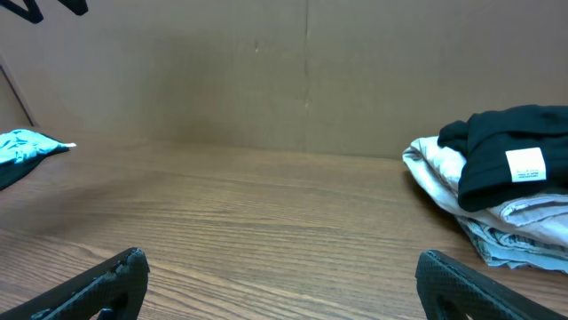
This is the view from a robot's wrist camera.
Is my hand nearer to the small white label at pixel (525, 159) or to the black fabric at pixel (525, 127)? The small white label.
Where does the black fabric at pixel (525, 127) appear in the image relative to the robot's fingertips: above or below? Above.
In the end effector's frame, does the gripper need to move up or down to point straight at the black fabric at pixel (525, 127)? Down.
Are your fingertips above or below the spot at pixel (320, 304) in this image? Above.
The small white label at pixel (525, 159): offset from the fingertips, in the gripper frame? 23.6 cm right, 4.4 cm down, 18.1 cm forward.
